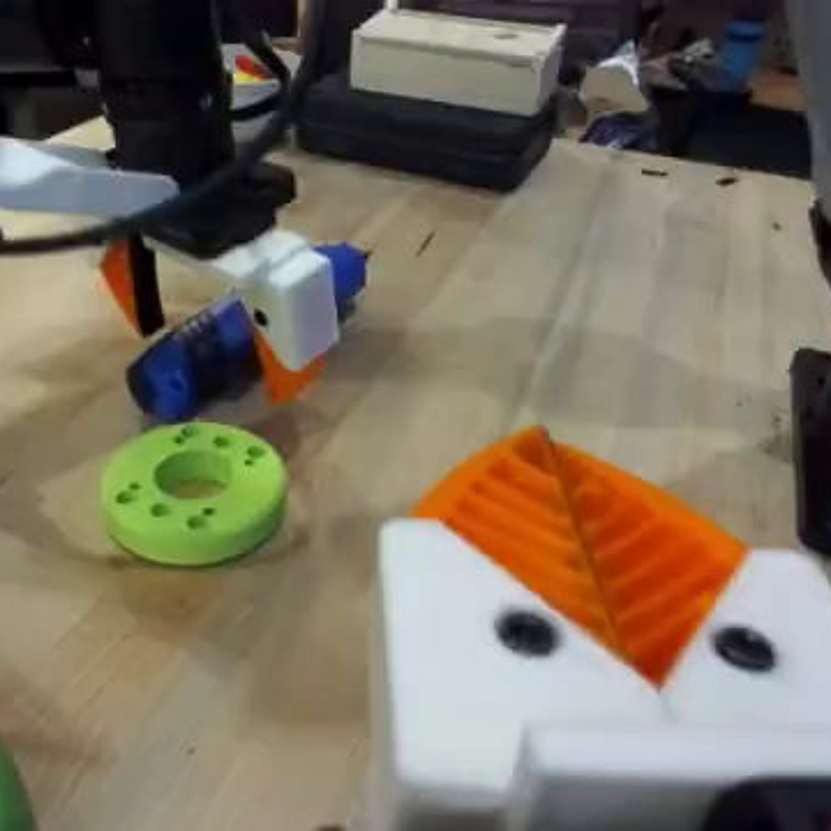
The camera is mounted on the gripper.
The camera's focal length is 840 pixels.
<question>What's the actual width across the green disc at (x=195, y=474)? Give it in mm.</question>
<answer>85</answer>
